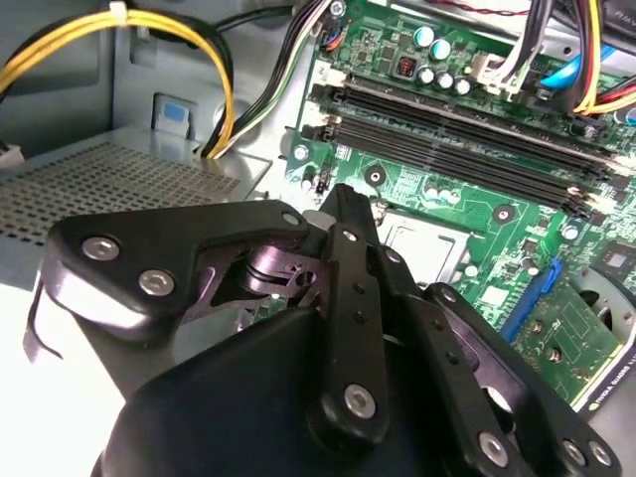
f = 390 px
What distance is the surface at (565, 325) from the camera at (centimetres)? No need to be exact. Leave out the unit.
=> 20
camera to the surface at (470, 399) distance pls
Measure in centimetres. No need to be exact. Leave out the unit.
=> 8
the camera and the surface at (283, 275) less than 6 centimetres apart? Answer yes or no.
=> No.
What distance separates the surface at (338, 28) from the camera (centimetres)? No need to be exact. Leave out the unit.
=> 18
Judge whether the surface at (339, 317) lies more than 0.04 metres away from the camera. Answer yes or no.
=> Yes.
